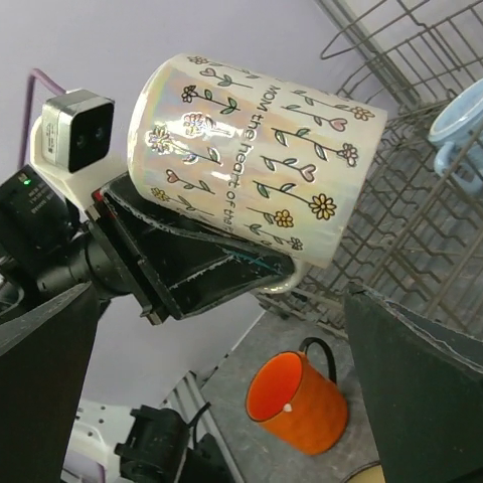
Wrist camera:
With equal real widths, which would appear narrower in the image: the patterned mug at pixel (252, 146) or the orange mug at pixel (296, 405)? The orange mug.
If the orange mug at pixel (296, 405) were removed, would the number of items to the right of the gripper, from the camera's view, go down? Yes.
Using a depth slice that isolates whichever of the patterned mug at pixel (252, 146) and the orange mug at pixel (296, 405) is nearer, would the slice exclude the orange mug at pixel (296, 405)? Yes.
